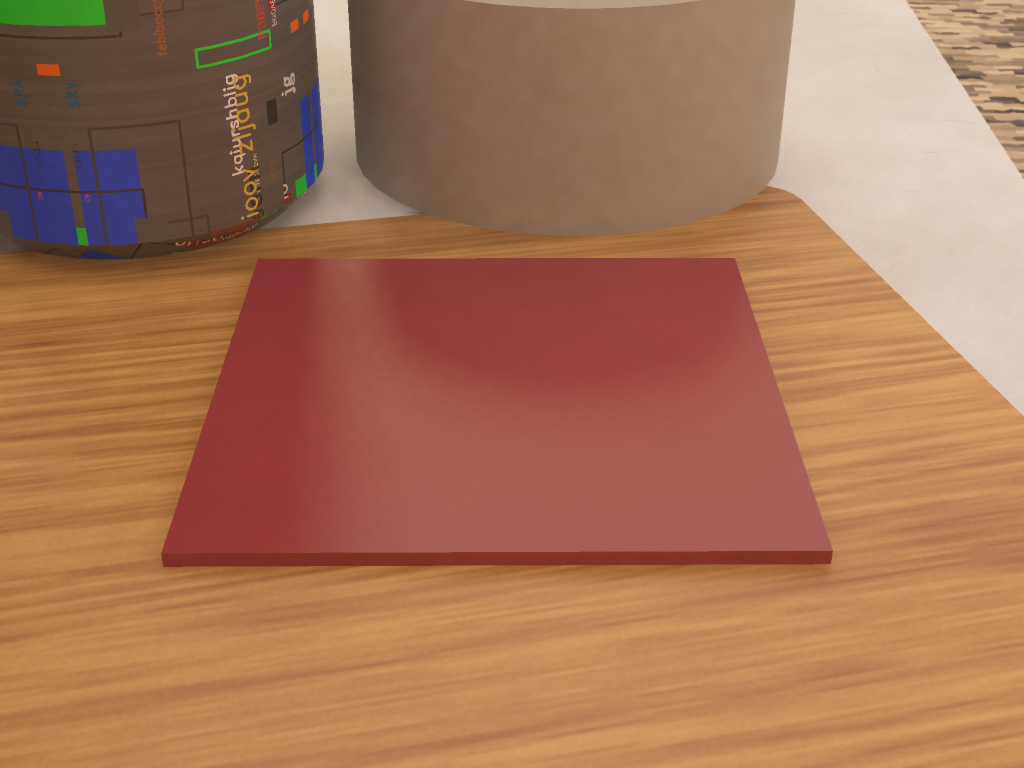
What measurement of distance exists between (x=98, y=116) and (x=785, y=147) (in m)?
0.164

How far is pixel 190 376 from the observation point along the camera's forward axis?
0.246 m

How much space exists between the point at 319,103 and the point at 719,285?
0.099 metres

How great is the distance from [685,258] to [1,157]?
5.30 inches

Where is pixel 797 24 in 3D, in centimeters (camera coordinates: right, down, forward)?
(8.7, -10.9, 42.9)

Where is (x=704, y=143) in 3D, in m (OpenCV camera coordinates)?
(0.040, -0.050, 0.294)

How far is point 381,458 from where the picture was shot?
22.0 cm

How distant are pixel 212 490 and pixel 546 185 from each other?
0.110 metres

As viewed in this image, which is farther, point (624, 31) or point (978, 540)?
point (624, 31)

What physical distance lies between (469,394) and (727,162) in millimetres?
97

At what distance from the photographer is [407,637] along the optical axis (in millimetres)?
187

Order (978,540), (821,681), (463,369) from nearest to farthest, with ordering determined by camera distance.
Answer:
(821,681) → (978,540) → (463,369)

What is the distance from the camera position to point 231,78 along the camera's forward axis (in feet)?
0.891

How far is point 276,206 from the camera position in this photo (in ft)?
0.958

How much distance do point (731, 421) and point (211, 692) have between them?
95mm

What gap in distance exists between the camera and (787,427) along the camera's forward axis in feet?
0.747

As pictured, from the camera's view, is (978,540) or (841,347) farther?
(841,347)

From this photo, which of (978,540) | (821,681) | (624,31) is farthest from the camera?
(624,31)

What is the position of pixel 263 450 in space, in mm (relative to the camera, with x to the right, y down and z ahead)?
(-39, 10, 221)

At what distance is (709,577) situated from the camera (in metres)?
0.199

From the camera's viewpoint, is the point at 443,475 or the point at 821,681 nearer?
the point at 821,681

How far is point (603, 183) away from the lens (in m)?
0.290

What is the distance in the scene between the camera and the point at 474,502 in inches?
8.25
